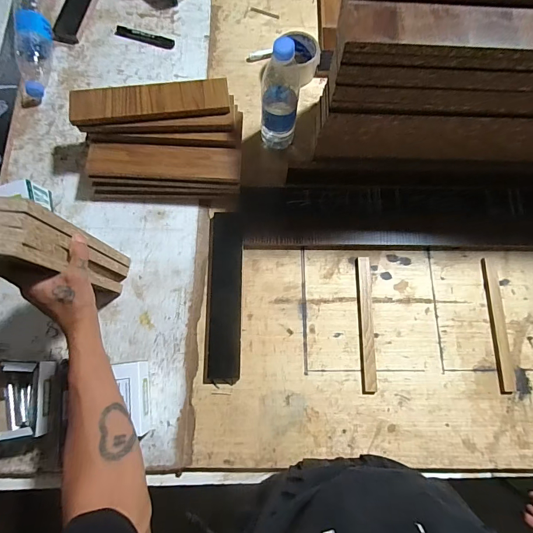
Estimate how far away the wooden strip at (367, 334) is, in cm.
62.1
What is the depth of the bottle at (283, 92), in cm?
61.5
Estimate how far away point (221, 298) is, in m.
0.615
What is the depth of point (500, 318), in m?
0.619
